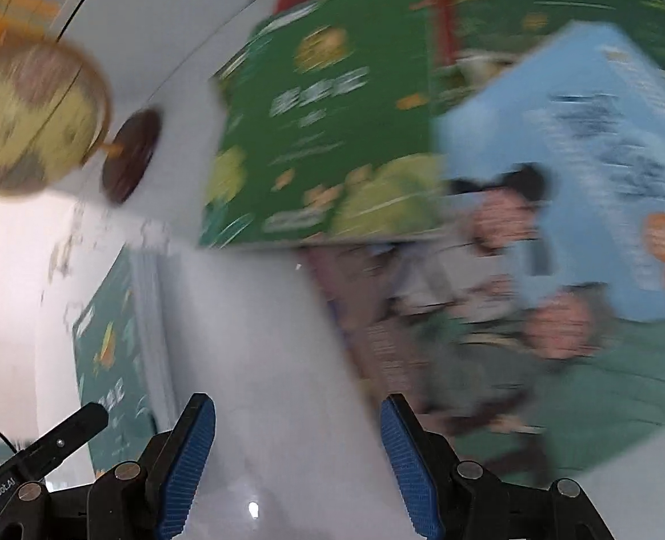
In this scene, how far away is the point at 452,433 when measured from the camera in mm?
129

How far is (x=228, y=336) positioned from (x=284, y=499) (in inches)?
4.36

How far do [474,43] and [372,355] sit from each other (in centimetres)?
18.0

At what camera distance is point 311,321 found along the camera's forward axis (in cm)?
19.1

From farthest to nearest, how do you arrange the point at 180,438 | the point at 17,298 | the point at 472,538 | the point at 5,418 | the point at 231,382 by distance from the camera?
the point at 17,298, the point at 5,418, the point at 231,382, the point at 180,438, the point at 472,538

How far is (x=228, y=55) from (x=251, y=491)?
398mm

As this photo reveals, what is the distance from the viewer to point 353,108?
0.184 m

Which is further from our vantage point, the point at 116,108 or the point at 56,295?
the point at 56,295

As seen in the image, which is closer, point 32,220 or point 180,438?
point 180,438

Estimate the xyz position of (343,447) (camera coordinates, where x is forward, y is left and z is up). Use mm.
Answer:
(162, -7, -89)

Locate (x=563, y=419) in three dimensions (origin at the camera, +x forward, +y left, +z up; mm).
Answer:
(106, -92, -54)

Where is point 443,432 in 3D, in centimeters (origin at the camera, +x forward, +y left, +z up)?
(13.1, -4.8, -6.6)

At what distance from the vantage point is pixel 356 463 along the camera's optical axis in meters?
0.155

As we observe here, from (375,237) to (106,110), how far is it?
1.146 ft

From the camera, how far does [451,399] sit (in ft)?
0.436

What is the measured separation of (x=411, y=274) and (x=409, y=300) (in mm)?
12

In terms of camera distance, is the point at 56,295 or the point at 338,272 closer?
the point at 338,272

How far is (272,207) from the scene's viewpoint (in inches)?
7.88

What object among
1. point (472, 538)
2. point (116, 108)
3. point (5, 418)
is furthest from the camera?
point (5, 418)

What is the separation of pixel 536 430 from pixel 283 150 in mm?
197

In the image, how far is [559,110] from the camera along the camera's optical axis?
126 mm

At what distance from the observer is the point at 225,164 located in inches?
9.26

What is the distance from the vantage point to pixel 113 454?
9.37 inches
